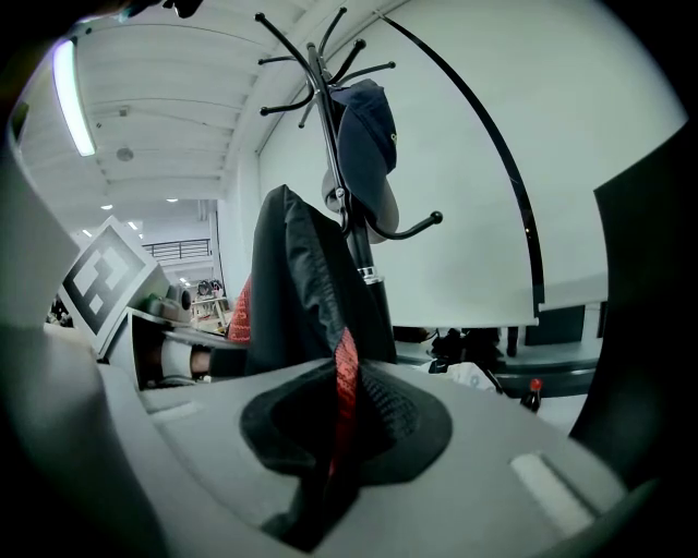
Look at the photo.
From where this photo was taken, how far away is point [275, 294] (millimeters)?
Depth: 112 mm.
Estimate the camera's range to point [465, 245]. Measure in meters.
0.432 m, roughly.
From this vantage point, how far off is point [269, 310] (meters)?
Roughly 0.110 m.
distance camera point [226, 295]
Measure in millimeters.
It's about 2782 mm away.
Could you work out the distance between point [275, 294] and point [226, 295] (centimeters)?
About 359.2 cm, straight-line.
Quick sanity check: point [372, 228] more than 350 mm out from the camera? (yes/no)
no
